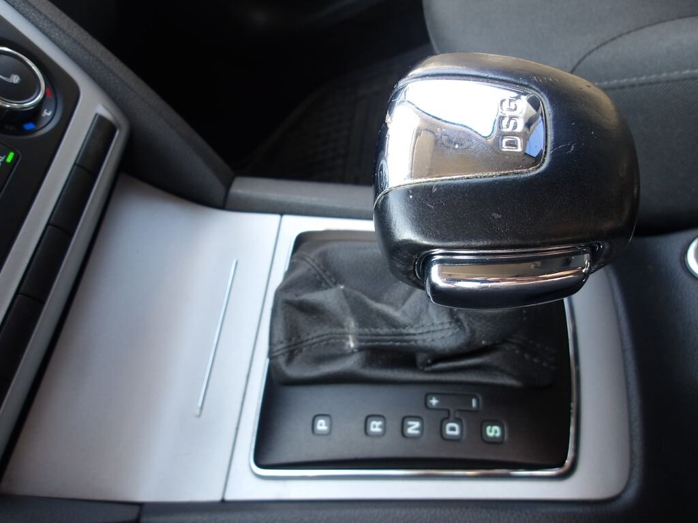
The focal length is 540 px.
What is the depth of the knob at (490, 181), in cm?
16.9
